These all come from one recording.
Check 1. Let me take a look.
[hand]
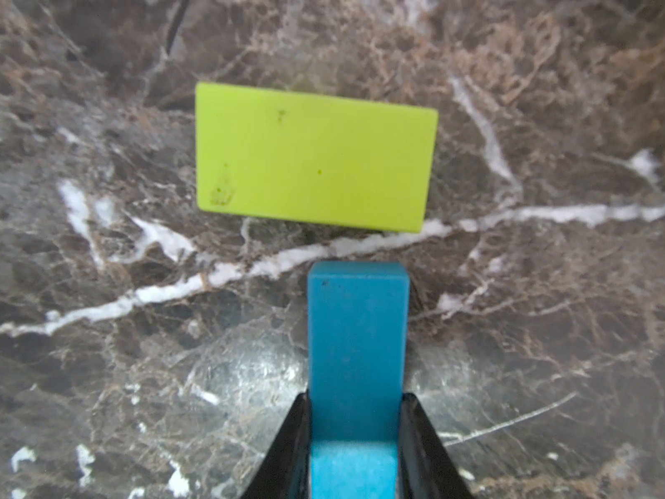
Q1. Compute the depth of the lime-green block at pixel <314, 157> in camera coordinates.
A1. ~7.1 cm

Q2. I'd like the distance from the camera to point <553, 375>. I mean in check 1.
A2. ~9.5 cm

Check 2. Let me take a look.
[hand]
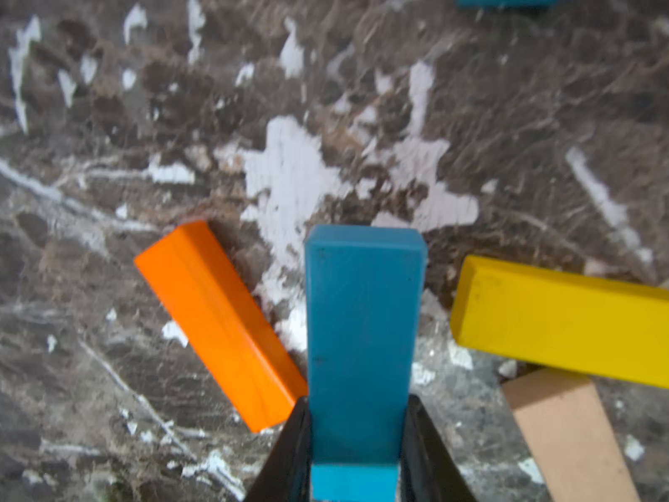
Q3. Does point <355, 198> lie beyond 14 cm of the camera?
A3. Nope

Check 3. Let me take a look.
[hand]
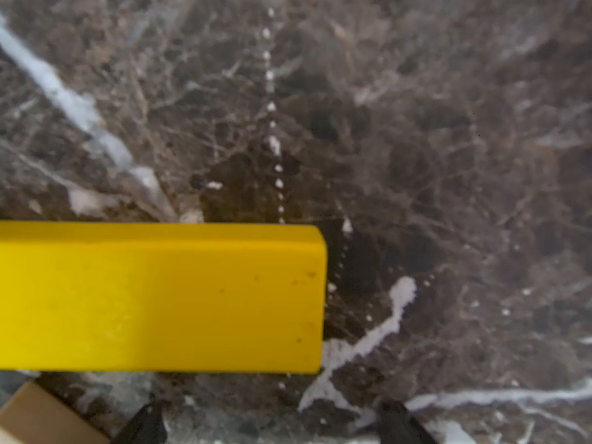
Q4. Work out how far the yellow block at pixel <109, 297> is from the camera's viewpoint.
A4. ~6.4 cm

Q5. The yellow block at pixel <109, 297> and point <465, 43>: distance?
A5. ~9.0 cm

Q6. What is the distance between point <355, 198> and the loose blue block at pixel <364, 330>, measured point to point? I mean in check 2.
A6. ~5.4 cm

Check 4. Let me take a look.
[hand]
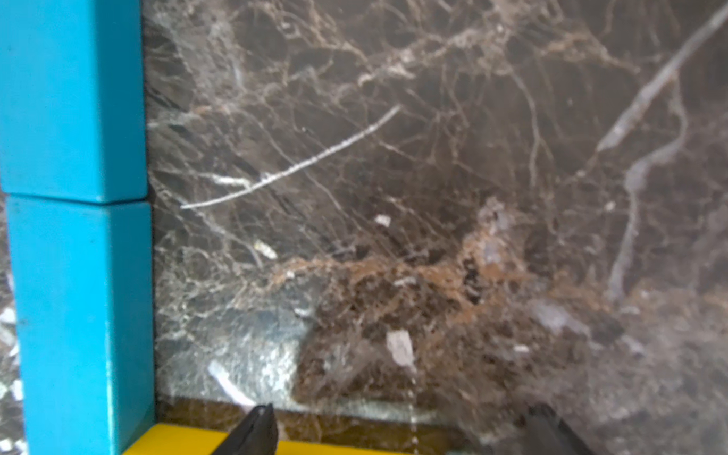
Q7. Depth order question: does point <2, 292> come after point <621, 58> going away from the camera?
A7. Yep

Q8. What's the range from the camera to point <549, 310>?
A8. ~8.8 cm

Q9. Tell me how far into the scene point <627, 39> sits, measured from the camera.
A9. ~7.4 cm

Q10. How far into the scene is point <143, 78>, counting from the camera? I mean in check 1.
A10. ~8.5 cm

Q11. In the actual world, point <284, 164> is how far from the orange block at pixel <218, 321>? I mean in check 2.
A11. ~6.6 cm

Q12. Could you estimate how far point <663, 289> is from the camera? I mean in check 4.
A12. ~8.1 cm

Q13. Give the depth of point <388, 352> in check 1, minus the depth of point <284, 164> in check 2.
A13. -3.2 cm

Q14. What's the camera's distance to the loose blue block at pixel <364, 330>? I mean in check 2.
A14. ~7.0 cm

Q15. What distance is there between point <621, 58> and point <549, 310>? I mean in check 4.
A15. ~5.8 cm

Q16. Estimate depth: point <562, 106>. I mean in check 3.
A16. ~7.9 cm

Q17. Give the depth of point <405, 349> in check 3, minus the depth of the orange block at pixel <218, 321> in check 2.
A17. -2.9 cm

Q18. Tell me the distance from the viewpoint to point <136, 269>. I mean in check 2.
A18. ~14.0 cm

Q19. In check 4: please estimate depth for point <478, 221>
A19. ~8.8 cm

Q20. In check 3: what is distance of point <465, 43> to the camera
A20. ~7.4 cm

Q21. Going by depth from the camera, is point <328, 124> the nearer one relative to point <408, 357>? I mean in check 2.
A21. Nope

